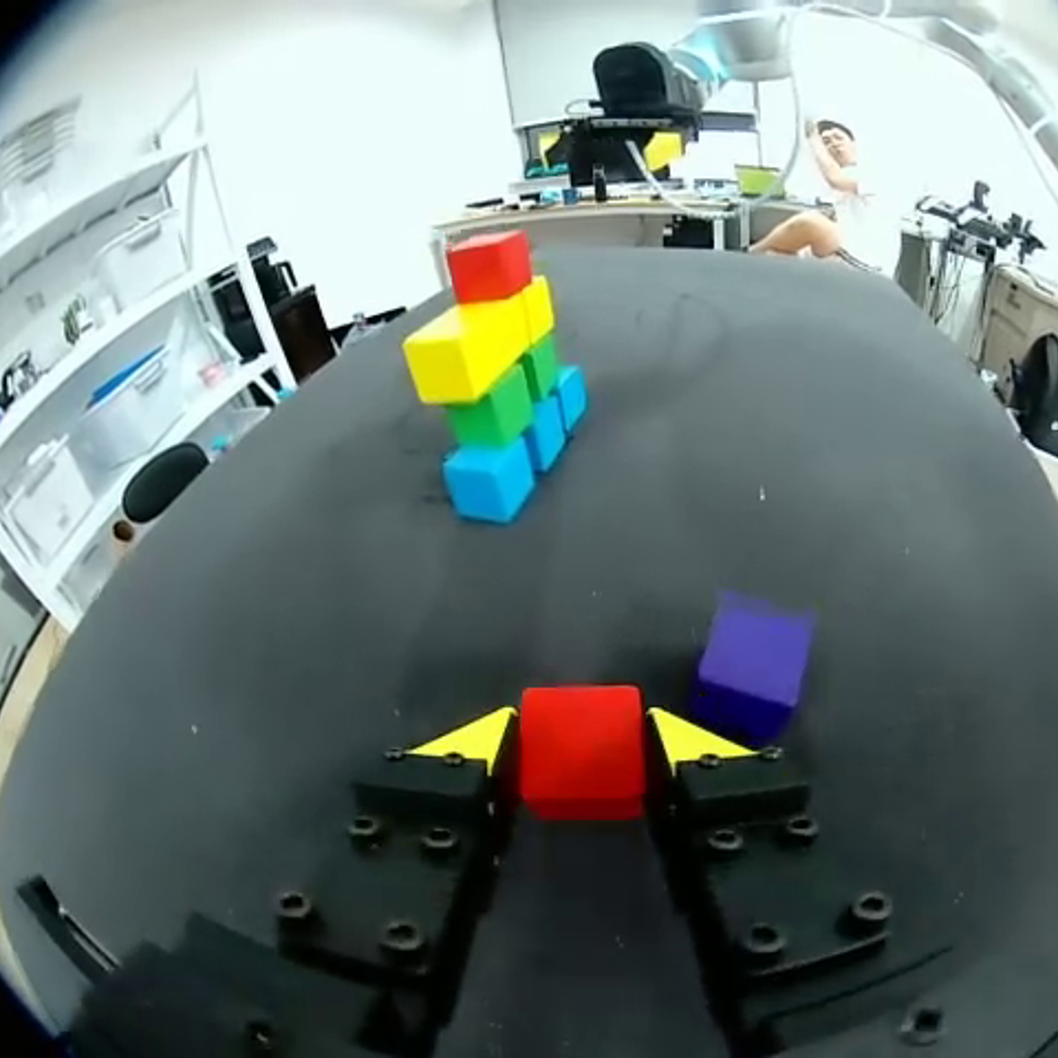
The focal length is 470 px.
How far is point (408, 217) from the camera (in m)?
2.109
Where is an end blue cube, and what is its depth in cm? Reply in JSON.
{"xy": [545, 439], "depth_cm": 24.1}
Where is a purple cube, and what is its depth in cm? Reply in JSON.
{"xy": [757, 655], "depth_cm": 12.4}
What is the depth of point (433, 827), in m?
0.064
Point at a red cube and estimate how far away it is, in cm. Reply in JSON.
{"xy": [492, 265], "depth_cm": 18.4}
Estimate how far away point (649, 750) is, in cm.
10.2
